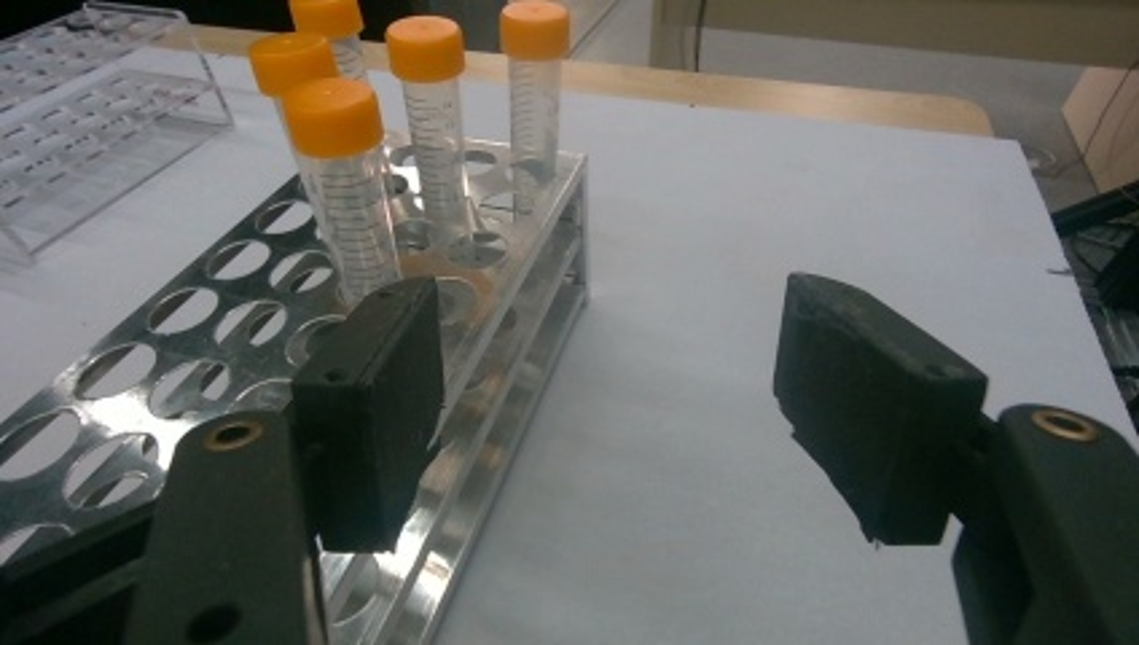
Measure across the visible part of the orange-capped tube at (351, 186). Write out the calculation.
True size ≈ 2.0 cm
Edges: (310, 198), (388, 177)
Apparent size = √((388 − 310)² + (198 − 177)²) = 81 px
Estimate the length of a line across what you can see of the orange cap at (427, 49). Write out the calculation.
True size ≈ 2.0 cm
Edges: (388, 49), (463, 49)
Apparent size = 463 − 388 = 75 px
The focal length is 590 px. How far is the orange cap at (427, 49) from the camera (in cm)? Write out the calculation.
Distance = focal length × true size ÷ apparent size = 590 × 2.0 ÷ 75 = 15.7 cm
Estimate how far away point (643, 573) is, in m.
0.185
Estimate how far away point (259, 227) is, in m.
0.192
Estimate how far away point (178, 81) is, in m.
0.376
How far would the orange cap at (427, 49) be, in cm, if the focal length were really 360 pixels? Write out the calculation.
Distance = focal length × true size ÷ apparent size = 360 × 2.0 ÷ 75 = 9.6 cm
